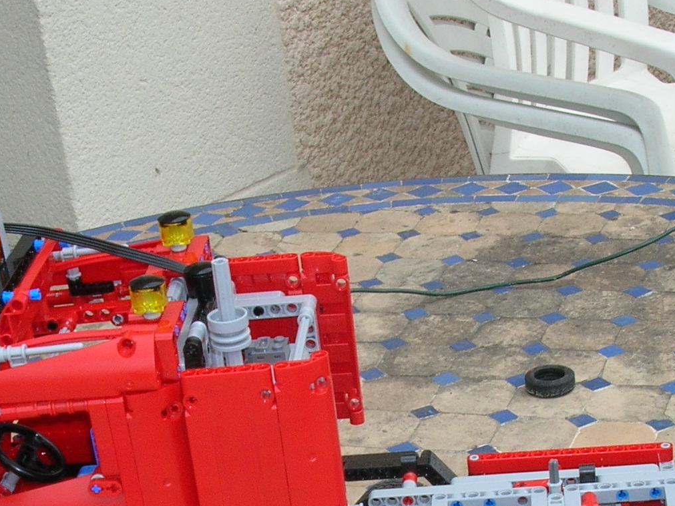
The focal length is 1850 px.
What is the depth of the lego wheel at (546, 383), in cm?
117.6
